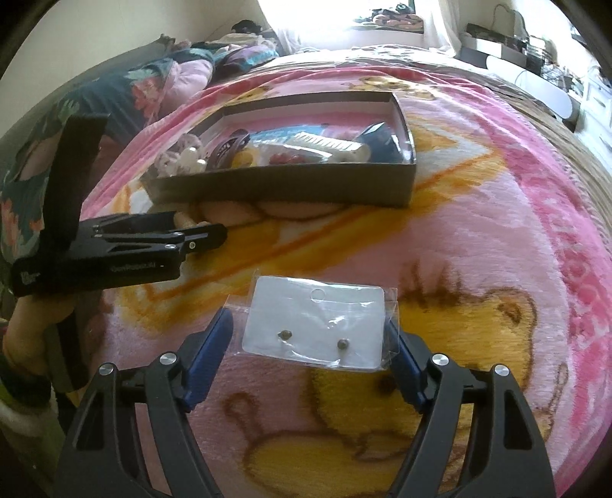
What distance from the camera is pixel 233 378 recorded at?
11.3cm

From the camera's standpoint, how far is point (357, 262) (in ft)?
0.505

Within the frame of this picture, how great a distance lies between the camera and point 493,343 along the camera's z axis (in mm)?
95

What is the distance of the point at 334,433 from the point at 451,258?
131mm

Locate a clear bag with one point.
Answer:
[317, 326]

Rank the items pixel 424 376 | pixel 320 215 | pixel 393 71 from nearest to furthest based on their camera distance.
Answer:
pixel 424 376
pixel 320 215
pixel 393 71

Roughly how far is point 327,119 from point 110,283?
33.0 cm

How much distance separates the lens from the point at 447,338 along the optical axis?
4.19 inches

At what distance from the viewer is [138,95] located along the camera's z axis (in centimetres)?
43.4

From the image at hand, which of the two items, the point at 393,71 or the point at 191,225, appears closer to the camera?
the point at 191,225

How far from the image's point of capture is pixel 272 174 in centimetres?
18.3

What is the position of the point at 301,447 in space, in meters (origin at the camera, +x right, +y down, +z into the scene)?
(-0.001, 0.097, 0.086)

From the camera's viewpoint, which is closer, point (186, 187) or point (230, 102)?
point (186, 187)

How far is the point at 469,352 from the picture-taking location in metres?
0.097

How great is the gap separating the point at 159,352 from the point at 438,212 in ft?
0.761

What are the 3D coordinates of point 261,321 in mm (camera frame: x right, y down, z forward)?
(-20, 32, 105)

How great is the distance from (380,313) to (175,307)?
136 mm

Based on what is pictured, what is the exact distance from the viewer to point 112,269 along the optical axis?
3.96 inches
